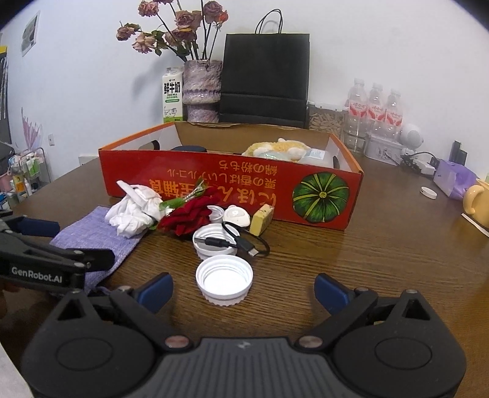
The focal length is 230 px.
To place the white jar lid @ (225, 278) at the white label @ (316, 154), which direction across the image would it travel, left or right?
right
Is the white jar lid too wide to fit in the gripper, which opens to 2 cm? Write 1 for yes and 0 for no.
1
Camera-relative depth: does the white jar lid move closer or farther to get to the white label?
farther
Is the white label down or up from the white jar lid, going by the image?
up
